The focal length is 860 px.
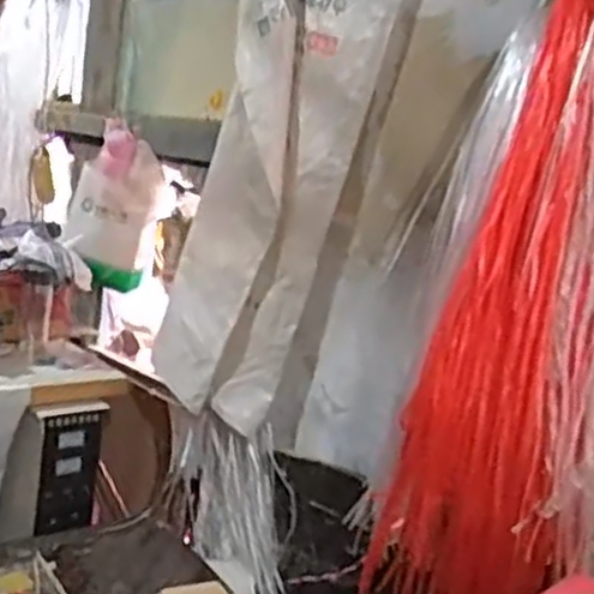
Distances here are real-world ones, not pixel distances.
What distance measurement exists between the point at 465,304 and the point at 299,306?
423 millimetres

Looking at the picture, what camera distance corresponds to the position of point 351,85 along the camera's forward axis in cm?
141.6

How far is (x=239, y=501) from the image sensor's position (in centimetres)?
160.0

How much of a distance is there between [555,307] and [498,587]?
1.154 ft

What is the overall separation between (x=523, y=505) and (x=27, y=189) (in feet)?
5.211

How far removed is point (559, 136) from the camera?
1097mm

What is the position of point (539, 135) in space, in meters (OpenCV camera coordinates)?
(0.291, -0.197, 1.106)

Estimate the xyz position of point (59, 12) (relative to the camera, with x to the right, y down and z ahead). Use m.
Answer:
(-0.616, -0.740, 2.193)

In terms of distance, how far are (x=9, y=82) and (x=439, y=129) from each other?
1.340m

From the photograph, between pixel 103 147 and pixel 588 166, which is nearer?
pixel 588 166

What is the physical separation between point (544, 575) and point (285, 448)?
0.544m

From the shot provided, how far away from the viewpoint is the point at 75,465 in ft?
5.368

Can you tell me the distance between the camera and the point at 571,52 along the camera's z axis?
1112mm

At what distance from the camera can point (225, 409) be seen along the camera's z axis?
5.164 feet

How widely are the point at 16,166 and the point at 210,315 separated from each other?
37.28 inches

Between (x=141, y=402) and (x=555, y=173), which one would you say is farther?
(x=141, y=402)

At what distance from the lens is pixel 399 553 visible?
1.172 metres

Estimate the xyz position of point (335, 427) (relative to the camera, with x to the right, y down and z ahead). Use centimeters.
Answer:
(6.2, 22.0, 147.2)

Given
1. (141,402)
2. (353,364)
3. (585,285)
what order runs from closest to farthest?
(585,285), (353,364), (141,402)

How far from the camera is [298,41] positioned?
1.469 metres

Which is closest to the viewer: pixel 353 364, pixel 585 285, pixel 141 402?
pixel 585 285

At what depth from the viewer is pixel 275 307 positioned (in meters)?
1.507

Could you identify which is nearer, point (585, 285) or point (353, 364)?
point (585, 285)
